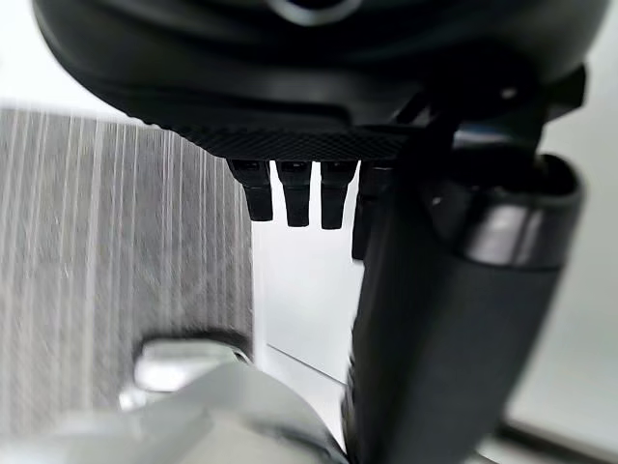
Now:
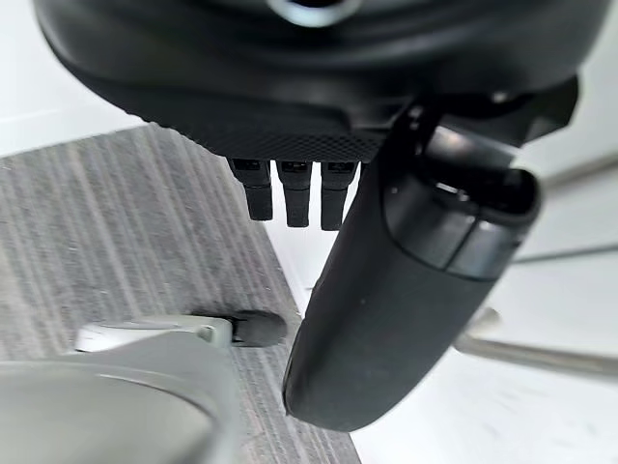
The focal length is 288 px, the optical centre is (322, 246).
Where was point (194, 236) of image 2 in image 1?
[180, 249]
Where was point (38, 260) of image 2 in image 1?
[16, 218]
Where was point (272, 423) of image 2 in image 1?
out of view
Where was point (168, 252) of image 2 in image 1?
[147, 256]
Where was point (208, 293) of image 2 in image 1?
[169, 311]
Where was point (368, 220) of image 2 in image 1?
on the gripper
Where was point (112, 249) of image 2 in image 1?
[94, 234]
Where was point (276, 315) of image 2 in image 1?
hidden
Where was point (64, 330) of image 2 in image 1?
[8, 296]
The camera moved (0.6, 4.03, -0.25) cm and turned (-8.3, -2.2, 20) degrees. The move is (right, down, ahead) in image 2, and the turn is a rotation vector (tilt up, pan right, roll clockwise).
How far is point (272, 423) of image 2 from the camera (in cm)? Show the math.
Match in image 1: out of view, so can't triangulate
Estimated depth ≈ 62.5 cm
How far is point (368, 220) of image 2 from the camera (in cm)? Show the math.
Match in image 1: it moves with the camera, so can't triangulate
Estimated depth ≈ 5.0 cm
